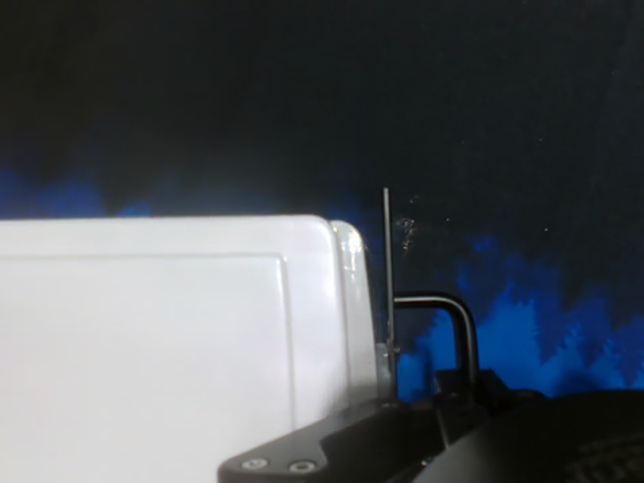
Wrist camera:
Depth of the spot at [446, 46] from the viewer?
about 37.1cm
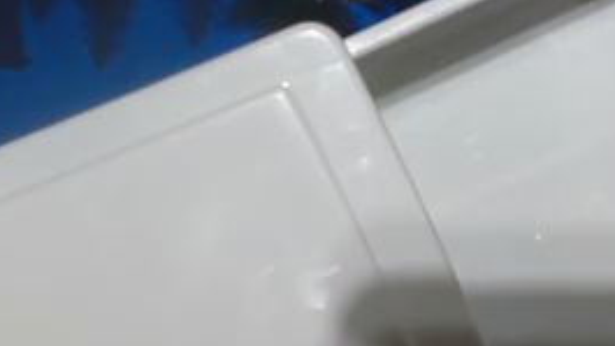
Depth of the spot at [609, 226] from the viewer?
about 32.3cm
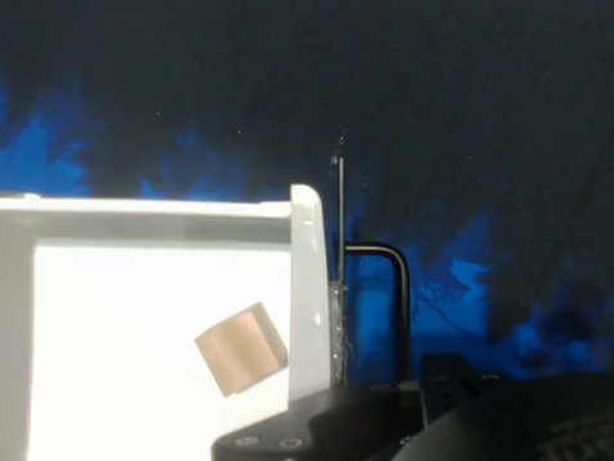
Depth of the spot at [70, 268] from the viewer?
about 30.5cm
